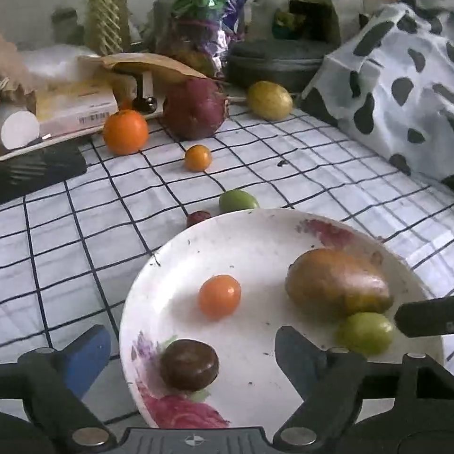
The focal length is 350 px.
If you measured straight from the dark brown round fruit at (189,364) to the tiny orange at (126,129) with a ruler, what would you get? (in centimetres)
27.4 cm
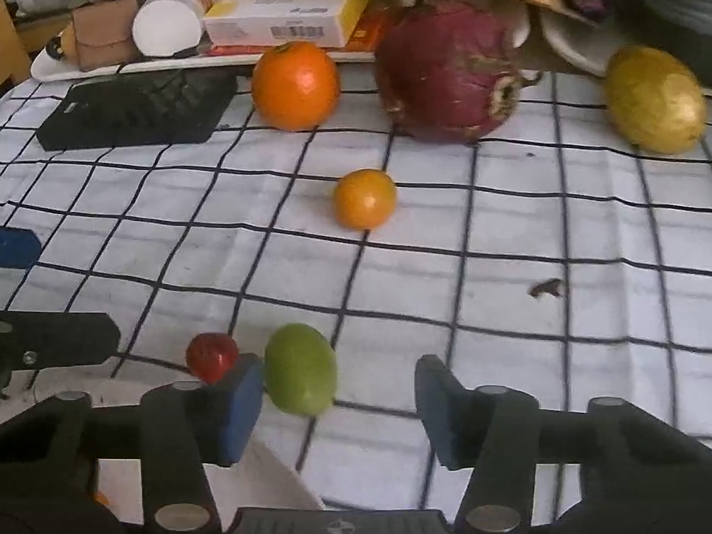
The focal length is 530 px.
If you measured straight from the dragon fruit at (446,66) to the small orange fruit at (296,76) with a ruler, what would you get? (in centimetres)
8.5 cm
